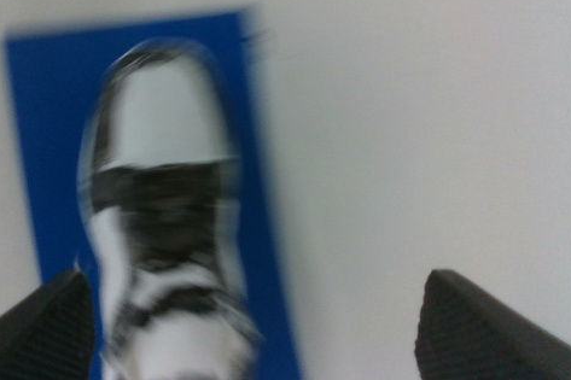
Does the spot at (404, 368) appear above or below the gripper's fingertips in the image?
Below.
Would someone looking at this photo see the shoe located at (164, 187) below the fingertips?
Nope.
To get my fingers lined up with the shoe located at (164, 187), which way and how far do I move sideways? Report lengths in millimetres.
26 millimeters left.
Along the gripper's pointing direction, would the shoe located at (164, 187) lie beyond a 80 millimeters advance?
Nope.
